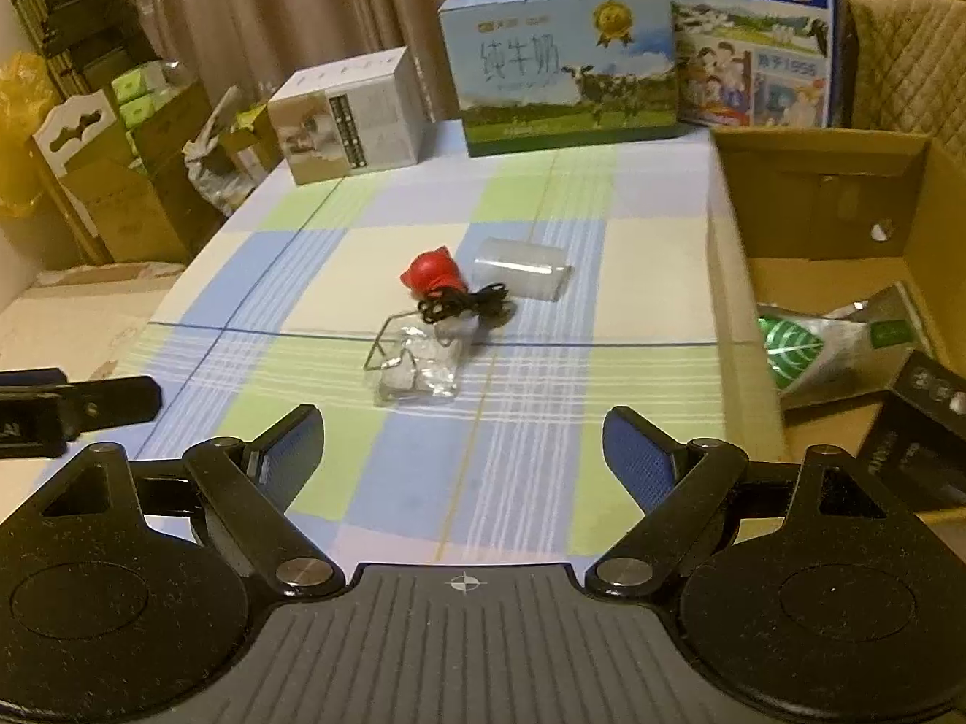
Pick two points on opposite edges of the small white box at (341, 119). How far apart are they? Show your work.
True size ≈ 20.4 cm
Edges: (276, 134), (422, 102)
Apparent size = sqrt((422 - 276)^2 + (134 - 102)^2) = 149 px
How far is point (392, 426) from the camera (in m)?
0.394
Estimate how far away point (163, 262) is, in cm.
124.9
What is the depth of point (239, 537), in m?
0.064
